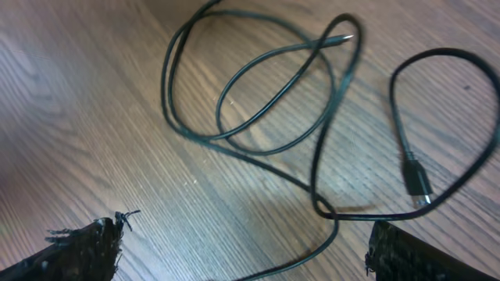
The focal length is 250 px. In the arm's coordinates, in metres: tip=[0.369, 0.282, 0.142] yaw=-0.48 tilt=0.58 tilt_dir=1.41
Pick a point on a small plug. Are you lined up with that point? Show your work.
Small plug: at (417, 183)
Spot straight below the gripper: (279, 195)
Error right in the image ≈ 0.116 m
Error up in the image ≈ 0.013 m
Image right, in the arm's axes = (cos(yaw), sin(yaw)) = (cos(-0.48), sin(-0.48)) = (0.887, -0.462)
Image up, in the arm's axes = (-sin(yaw), cos(yaw)) = (0.462, 0.887)
Move = error right × image right + error up × image up = 0.116 × (0.887, -0.462) + 0.013 × (0.462, 0.887) = (0.109, -0.042) m
New position = tip + move = (0.369, 0.282) + (0.109, -0.042) = (0.478, 0.240) m
Distance to move = √(0.109² + (-0.042)²) = 0.117 m
Lined up (within 0.02 m)? 0.117 ≥ 0.02, so no
